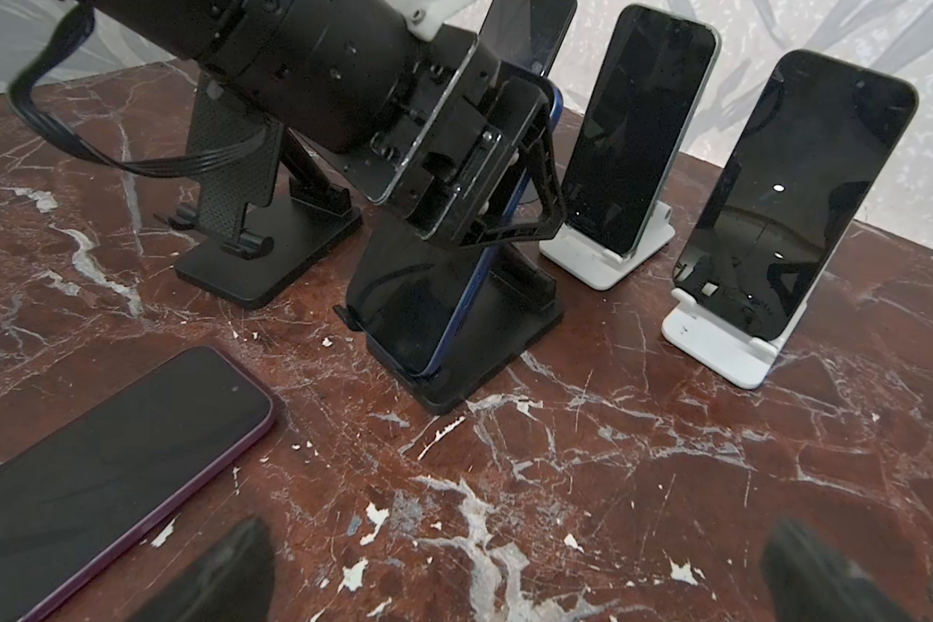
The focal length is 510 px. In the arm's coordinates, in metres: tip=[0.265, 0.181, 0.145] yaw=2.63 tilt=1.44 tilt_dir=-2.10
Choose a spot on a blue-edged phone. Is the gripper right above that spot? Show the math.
Blue-edged phone: pixel (435, 313)
Spot straight below the gripper: below the picture
Gap right in the picture: about -0.034 m
Gap up in the picture: about 0.136 m
Picture right, in the arm's axes = (cos(yaw), sin(yaw)) = (cos(2.63), sin(2.63)) = (-0.872, 0.490)
Picture up, in the arm's axes = (-sin(yaw), cos(yaw)) = (-0.490, -0.872)
Move = gap right * picture right + gap up * picture up = -0.034 * (-0.872, 0.490) + 0.136 * (-0.490, -0.872) = (-0.037, -0.135) m
Goal = tip + move = (0.265, 0.181) + (-0.037, -0.135) = (0.228, 0.046) m
Length of the move = sqrt((-0.037)^2 + (-0.135)^2) = 0.140 m
Lined up (within 0.02 m)? 0.140 >= 0.02, so no
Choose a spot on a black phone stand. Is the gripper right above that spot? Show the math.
Black phone stand: pixel (495, 343)
Spot straight below the gripper: below the picture
Gap right in the picture: about -0.003 m
Gap up in the picture: about 0.176 m
Picture right, in the arm's axes = (cos(yaw), sin(yaw)) = (cos(2.63), sin(2.63)) = (-0.872, 0.490)
Picture up, in the arm's axes = (-sin(yaw), cos(yaw)) = (-0.490, -0.872)
Move = gap right * picture right + gap up * picture up = -0.003 * (-0.872, 0.490) + 0.176 * (-0.490, -0.872) = (-0.084, -0.155) m
Goal = tip + move = (0.265, 0.181) + (-0.084, -0.155) = (0.181, 0.026) m
Length of the move = sqrt((-0.084)^2 + (-0.155)^2) = 0.176 m
Lined up (within 0.02 m)? 0.176 >= 0.02, so no
